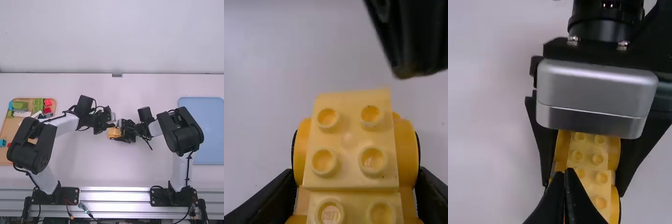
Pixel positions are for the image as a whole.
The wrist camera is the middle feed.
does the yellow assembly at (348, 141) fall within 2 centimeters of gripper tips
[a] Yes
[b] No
[b] No
